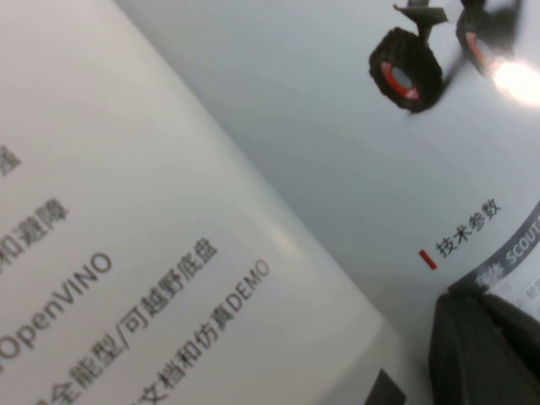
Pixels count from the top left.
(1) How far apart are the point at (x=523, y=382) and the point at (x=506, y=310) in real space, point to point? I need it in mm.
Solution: Approximately 30 mm.
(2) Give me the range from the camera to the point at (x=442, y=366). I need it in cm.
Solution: Estimated at 10.2 cm.
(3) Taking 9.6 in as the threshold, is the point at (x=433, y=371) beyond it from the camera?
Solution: no
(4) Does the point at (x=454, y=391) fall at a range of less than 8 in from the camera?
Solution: yes
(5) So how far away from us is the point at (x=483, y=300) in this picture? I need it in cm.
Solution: Looks like 10.9 cm.
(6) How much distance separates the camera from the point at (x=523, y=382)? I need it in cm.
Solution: Its depth is about 7.5 cm.
